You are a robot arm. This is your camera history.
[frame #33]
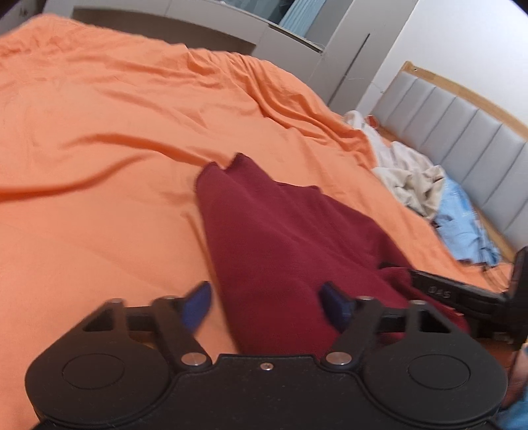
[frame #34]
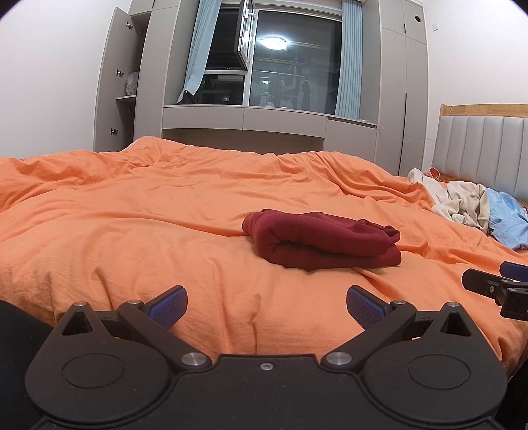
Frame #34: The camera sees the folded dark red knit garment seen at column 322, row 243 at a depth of 290 mm.
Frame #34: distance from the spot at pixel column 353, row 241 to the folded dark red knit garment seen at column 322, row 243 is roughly 39 mm
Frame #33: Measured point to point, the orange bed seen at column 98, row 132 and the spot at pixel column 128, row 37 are 786 mm apart.
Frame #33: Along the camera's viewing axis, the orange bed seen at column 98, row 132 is 256 mm out.
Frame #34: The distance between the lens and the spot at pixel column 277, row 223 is 286 mm.
